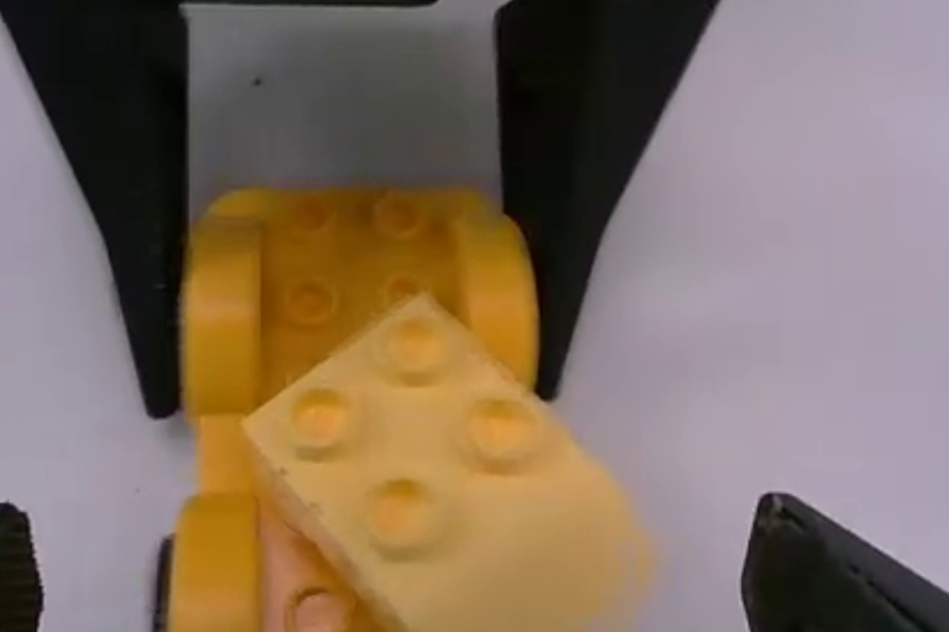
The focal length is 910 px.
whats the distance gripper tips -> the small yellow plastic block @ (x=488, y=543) 2.3 centimetres
